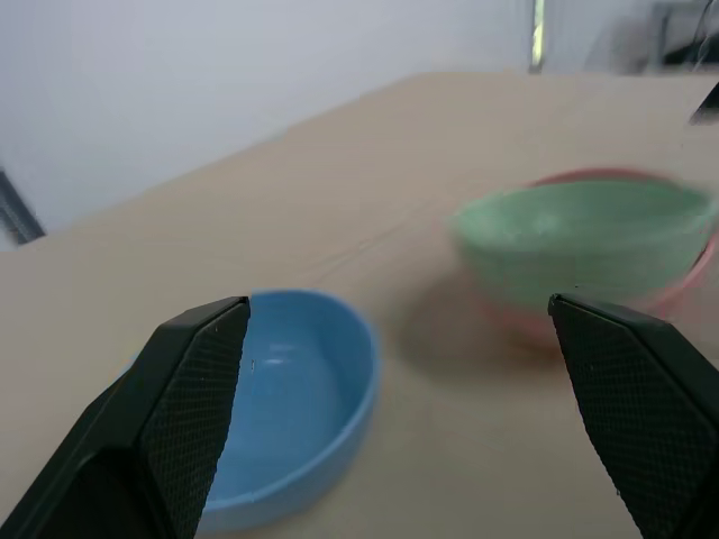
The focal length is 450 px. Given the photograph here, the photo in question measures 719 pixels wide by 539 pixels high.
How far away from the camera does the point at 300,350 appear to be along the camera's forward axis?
267mm

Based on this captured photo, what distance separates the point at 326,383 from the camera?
0.839 feet

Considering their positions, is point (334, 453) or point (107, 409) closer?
point (107, 409)

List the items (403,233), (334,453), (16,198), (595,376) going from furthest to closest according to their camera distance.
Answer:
(16,198) → (403,233) → (334,453) → (595,376)

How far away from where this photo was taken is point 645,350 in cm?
6.9

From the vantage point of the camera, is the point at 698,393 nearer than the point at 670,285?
Yes

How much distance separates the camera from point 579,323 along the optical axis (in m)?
0.089

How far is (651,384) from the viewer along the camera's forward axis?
0.068m

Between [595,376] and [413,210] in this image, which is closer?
[595,376]

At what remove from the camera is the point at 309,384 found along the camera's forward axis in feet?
0.840

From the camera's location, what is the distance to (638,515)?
0.232ft

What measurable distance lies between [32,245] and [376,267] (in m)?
0.510

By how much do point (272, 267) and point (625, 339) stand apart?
13.85 inches

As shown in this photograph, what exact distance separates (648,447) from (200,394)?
7.2cm

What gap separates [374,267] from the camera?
1.227 feet

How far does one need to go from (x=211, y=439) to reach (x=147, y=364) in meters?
0.020

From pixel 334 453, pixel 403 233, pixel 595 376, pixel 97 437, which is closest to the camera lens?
pixel 97 437

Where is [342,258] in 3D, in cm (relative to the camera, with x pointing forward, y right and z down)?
(39.6, -1.6, -1.1)

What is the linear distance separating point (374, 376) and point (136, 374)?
0.162m

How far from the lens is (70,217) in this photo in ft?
2.060

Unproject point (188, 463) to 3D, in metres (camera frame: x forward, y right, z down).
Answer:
(0.068, -0.027, 0.030)

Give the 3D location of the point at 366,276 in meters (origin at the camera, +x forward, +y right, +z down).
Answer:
(0.364, 0.006, 0.005)

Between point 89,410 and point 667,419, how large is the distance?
0.083 meters
